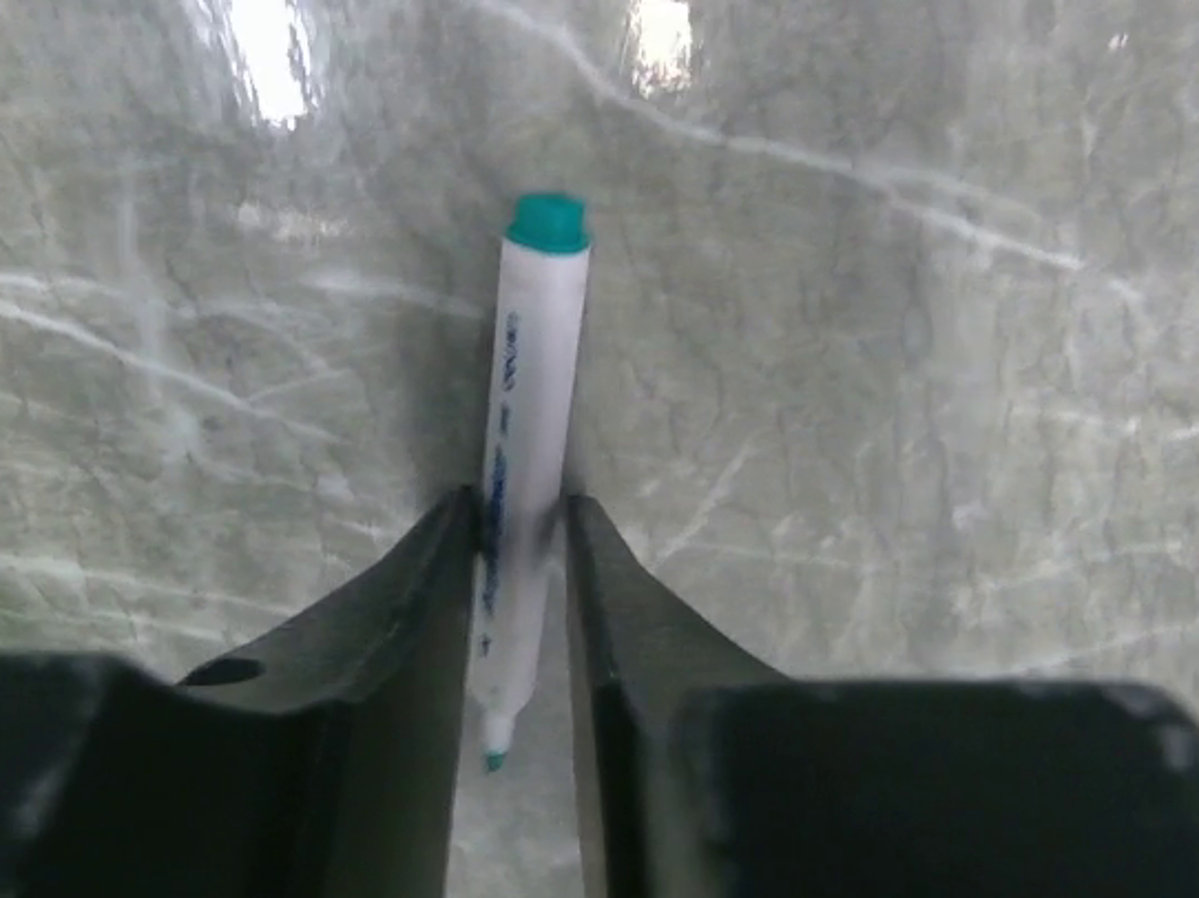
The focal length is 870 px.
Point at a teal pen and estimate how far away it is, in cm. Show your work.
Pixel: (534, 361)
Edges: (480, 478), (560, 485)
Apparent size = sqrt((560 - 480)**2 + (485 - 478)**2) = 80 px
Actual size ~ 1.3 cm
Depth = focal length * actual size / apparent size = 870 * 1.3 / 80 = 14.1 cm
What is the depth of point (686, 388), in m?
0.146
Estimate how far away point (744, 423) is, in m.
0.149
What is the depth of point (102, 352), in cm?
13.6
